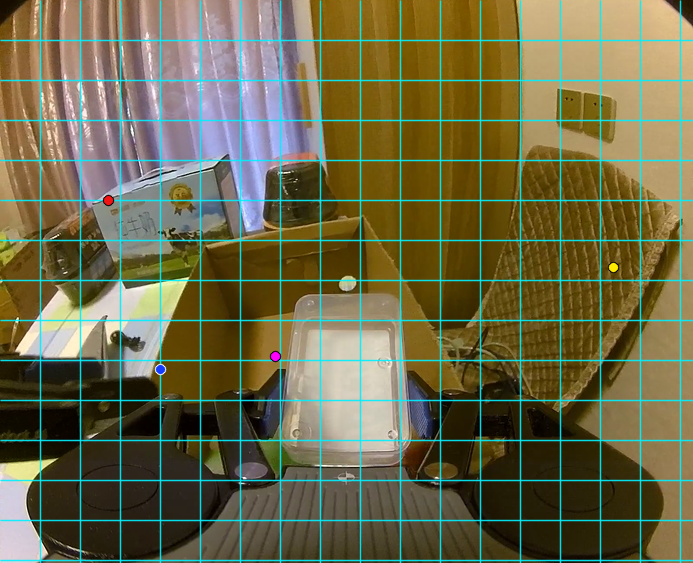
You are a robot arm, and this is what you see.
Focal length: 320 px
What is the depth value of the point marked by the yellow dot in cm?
about 41.3 cm
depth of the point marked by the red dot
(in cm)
about 46.8 cm
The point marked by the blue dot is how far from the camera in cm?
about 22.7 cm
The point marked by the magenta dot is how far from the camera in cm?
about 40.2 cm
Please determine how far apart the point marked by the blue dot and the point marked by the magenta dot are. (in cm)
about 18.6 cm
